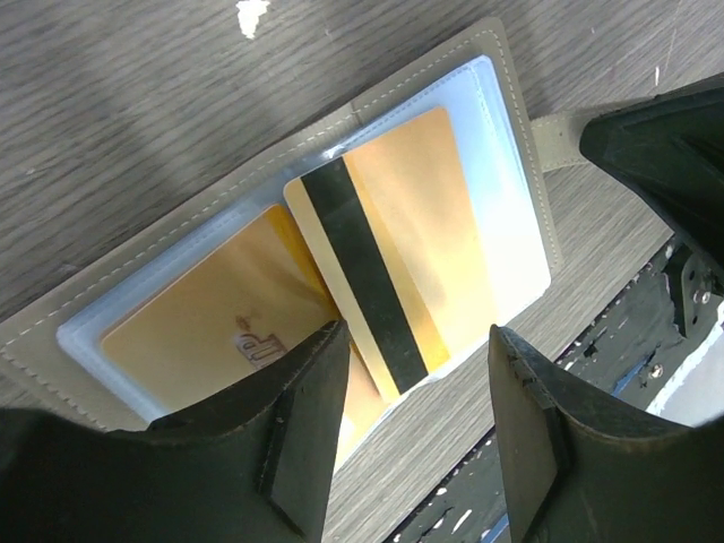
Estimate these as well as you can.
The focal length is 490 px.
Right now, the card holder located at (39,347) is 94 mm from the gripper tips.
